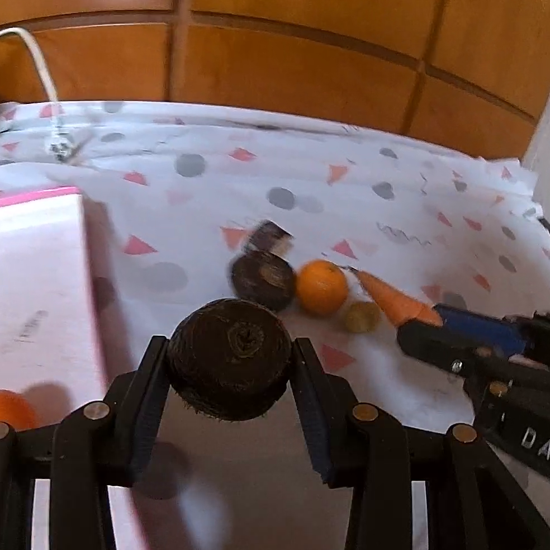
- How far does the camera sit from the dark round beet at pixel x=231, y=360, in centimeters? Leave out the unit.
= 10.2
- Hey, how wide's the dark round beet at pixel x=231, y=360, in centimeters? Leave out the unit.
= 4.0
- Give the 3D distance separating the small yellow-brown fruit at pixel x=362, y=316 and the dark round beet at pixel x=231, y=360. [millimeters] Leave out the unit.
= 152
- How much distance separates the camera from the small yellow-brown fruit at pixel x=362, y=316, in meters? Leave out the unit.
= 0.223
